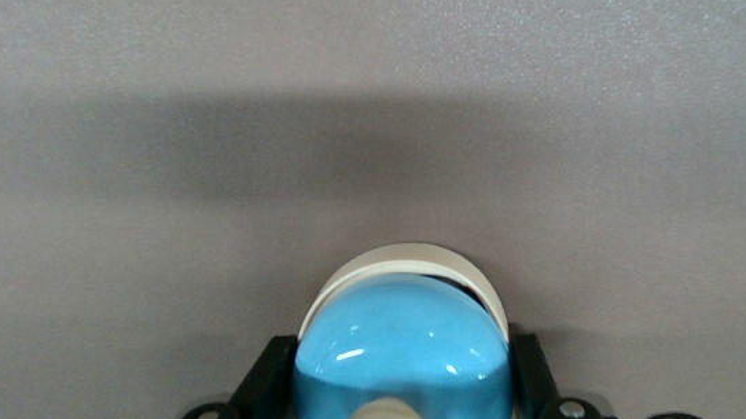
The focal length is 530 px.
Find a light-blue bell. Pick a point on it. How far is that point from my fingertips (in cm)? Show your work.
Where the fingertips would meet: pixel (403, 357), depth ≈ 16.4 cm
Light-blue bell: pixel (403, 375), depth ≈ 12.0 cm
Ahead = object depth - fingertip depth = 12.0 - 16.4 = -4.4 cm
Right of the fingertips ≈ 0.3 cm
Down from the fingertips ≈ -1.2 cm
Straight-line distance = sqrt(ahead^2 + right^2 + down^2) = sqrt((-4.4)^2 + 0.3^2 + (-1.2)^2) = 4.6 cm
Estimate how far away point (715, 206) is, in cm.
14.6
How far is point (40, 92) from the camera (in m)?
0.15
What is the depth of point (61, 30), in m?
0.15
